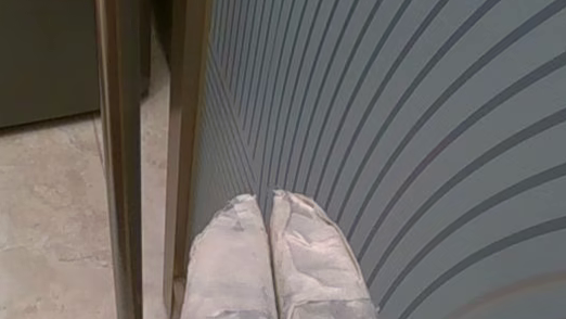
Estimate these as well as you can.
Could you estimate how far pixel 86,212 is from the camera? ~88.5 centimetres
Between pixel 326,15 and pixel 174,138, how much farther out is the latter? ~23.0 centimetres
In three-dimensional space, how far apart are pixel 26,166 and pixel 326,15? ~71.9 centimetres
Who's closer to the camera, pixel 271,132 or pixel 14,0? pixel 271,132
closer to camera: pixel 507,92 or pixel 26,166? pixel 507,92
